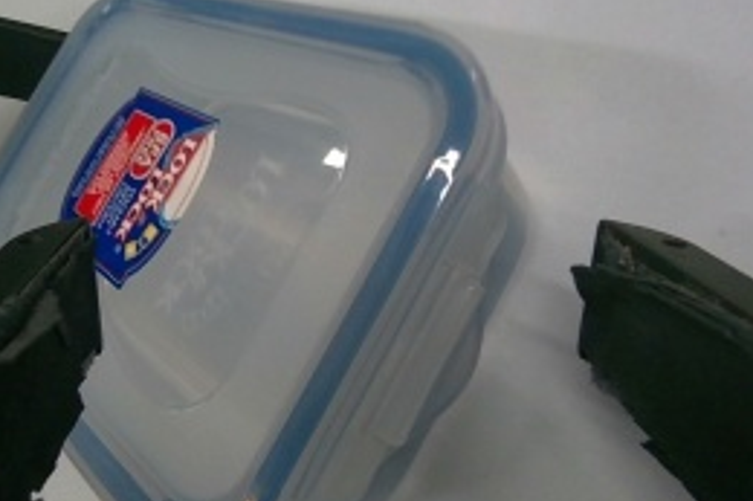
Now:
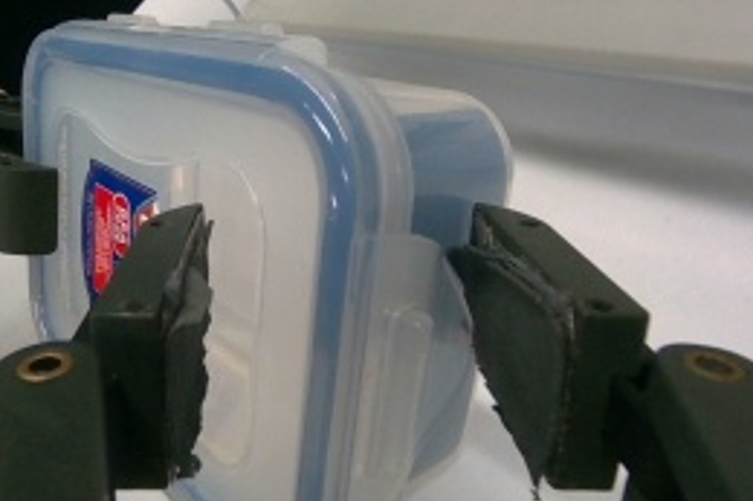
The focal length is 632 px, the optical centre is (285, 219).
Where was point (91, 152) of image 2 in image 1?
moved
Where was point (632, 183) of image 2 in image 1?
out of view
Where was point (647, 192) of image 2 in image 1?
out of view
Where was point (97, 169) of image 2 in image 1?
moved
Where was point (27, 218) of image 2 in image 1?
moved
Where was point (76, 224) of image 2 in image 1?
moved
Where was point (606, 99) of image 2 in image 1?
out of view
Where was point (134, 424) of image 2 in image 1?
on the gripper
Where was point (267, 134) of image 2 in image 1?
moved
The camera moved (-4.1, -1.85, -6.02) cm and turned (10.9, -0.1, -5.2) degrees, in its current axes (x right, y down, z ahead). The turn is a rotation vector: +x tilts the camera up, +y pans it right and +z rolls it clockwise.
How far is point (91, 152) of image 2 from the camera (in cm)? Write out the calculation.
Same point in image 1: it moved, so can't triangulate
Depth by eye ≈ 14.5 cm
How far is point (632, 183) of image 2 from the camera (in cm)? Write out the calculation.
Same point in image 1: out of view, so can't triangulate
Depth by eye ≈ 21.4 cm
